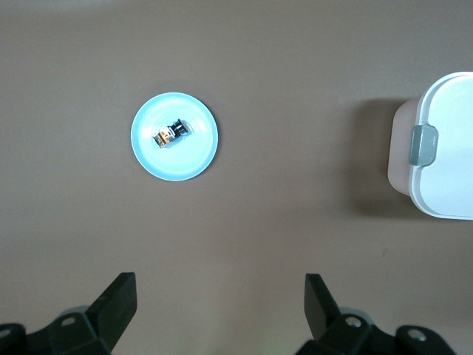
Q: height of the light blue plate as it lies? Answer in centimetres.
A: 1.5 cm
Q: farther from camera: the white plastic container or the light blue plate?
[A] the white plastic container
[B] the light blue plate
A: [B]
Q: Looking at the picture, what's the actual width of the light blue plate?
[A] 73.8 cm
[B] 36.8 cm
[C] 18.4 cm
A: [C]
